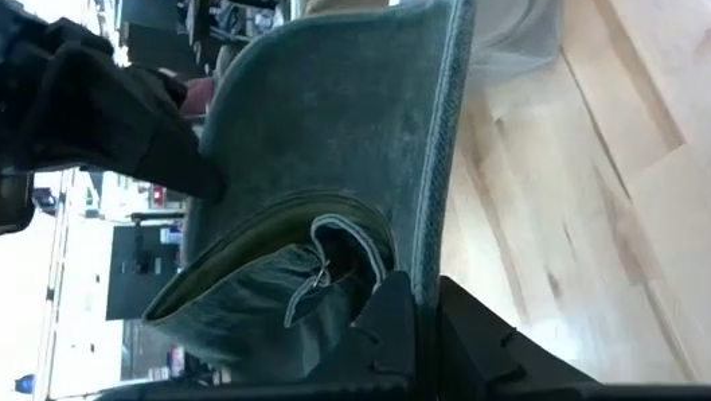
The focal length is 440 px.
<question>Length of the straight line joining the spot at (135, 19) and the spot at (575, 307) (centimetres)?</question>
<answer>About 428.9 centimeters.</answer>
<question>Range to the spot at (135, 19) (centimetres)?</question>
<answer>Maybe 377.1 centimeters.</answer>
<question>in the picture how much farther away the spot at (596, 349) is than the spot at (363, 373)
[centimetres]</question>
<answer>It's 22.8 centimeters deeper.</answer>
<question>Please determine how far apart the spot at (352, 47) and the spot at (596, 349) are. [centimetres]</question>
<answer>It comes to 26.3 centimeters.</answer>
<question>What's the distance to the spot at (559, 195) from the camera position (centimetres)?</question>
<answer>The depth is 32.8 centimeters.</answer>
<question>Given the spot at (336, 240) and the spot at (575, 307), return the one closer to the camera.</question>
<answer>That would be the spot at (336, 240).</answer>
<question>what is distance of the spot at (352, 47) to the camera
[centimetres]</question>
<answer>Estimated at 16.3 centimeters.</answer>
